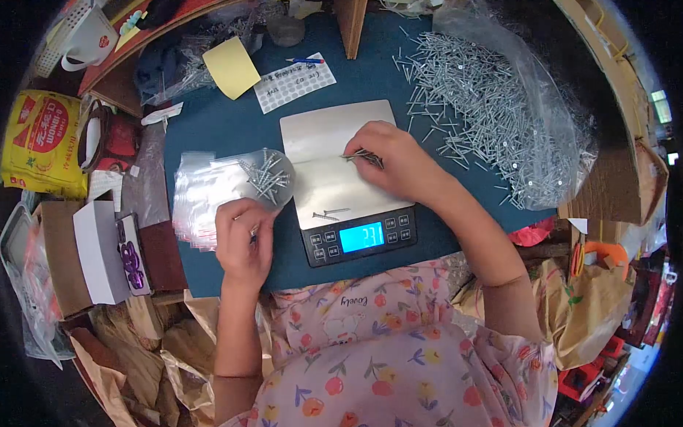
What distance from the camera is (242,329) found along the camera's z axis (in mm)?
248

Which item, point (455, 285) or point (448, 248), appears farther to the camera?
point (455, 285)

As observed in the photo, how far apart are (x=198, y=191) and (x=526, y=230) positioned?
0.815 m

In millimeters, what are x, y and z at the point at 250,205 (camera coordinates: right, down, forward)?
(-93, -8, 216)

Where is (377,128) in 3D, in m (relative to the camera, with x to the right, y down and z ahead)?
(0.041, -0.096, 0.241)

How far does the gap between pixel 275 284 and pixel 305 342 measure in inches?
3.97

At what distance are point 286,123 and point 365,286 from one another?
275 millimetres

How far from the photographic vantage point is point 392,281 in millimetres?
356

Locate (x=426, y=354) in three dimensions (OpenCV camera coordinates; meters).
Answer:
(0.097, 0.161, 0.208)

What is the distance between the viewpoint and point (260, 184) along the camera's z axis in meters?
0.247

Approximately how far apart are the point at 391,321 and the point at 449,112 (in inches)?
13.96

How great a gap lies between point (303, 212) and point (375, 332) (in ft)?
0.642

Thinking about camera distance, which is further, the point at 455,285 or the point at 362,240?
the point at 455,285

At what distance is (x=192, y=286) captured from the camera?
0.998 ft

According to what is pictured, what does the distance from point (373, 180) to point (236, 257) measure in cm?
17.7

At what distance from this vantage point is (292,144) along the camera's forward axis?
0.957 feet

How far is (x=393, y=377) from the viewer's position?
192 mm

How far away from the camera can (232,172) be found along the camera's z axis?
315 millimetres

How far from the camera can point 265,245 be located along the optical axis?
0.239 metres

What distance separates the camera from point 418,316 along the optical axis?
1.007 feet
